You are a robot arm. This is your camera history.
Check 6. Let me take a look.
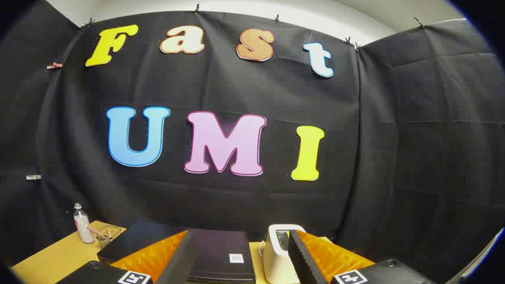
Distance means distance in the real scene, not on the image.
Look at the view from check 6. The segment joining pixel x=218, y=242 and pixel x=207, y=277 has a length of six inches.
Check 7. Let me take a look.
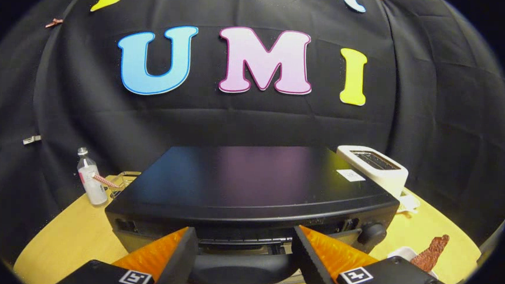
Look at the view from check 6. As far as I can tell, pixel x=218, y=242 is sixteen inches from the camera.
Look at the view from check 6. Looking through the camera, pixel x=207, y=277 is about ten inches away.
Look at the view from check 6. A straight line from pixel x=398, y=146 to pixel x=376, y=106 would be thirteen inches long.
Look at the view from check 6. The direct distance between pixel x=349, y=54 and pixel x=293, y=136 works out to thirty-five inches.
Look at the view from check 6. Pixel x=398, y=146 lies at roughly thirty-four inches from the camera.
